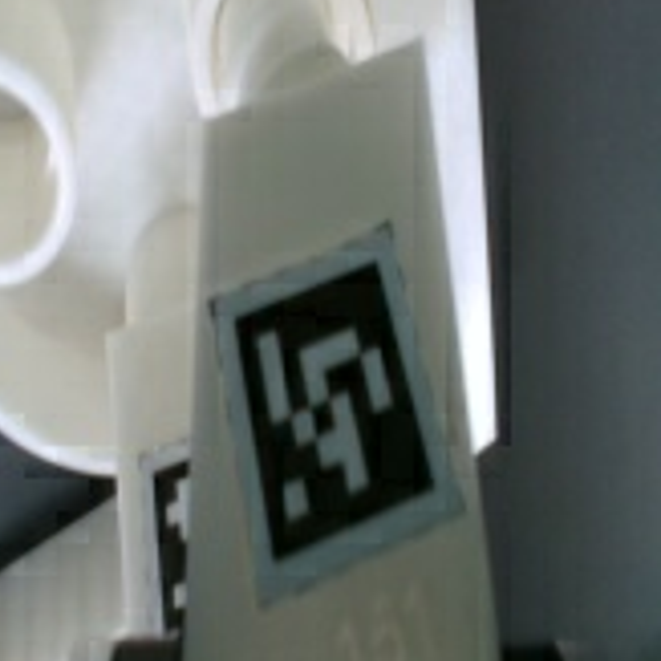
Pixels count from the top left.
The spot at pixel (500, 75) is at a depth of 0.185 m.
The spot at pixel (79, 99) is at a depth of 0.144 m.
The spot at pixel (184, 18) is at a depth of 0.143 m.
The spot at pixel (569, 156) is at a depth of 0.208 m.
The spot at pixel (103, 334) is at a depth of 0.170 m.
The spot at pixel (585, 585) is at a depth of 0.356 m.
